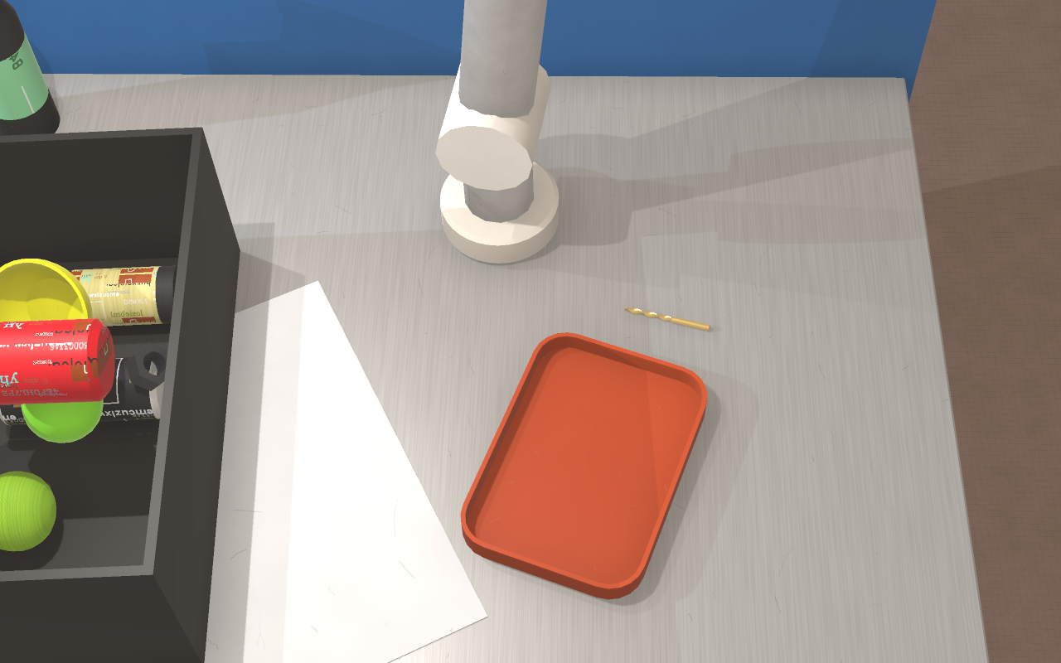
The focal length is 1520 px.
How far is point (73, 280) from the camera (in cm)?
117.0
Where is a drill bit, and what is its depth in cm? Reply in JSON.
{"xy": [670, 319], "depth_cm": 133.3}
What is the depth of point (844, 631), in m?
1.174
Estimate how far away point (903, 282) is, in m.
1.354
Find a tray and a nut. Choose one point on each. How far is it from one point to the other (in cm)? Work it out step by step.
Tray: at (585, 465), depth ≈ 125.6 cm
Nut: at (139, 370), depth ≈ 122.8 cm
Offset in the image plane ≈ 37.1 cm
Depth offset = 125.6 - 122.8 = 2.8 cm
Total distance = √(offset in the image plane² + depth offset²) = √(37.1² + 2.8²) = 37.2 cm
